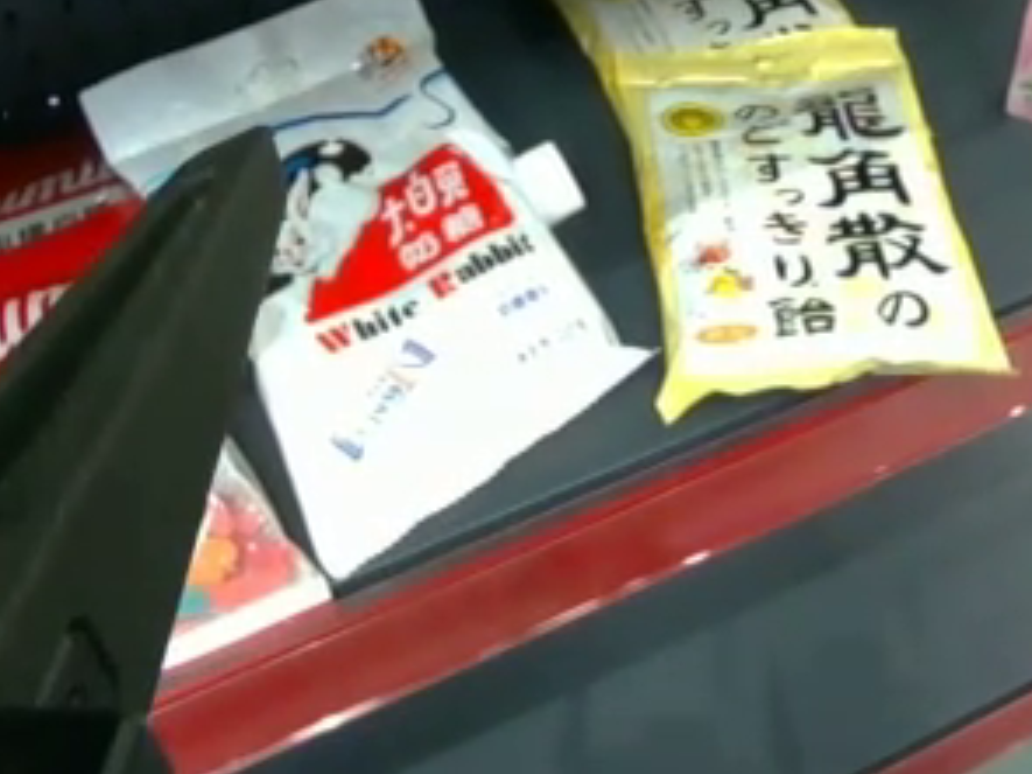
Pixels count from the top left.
Operator: Would the yellow candy bags make it through a 20 cm-wide passage? (yes/no)
Robot: yes
Operator: How far would I have to move to get from the yellow candy bags to the white candy bag in a straight line? A rough figure will do.
Robot: 16 cm
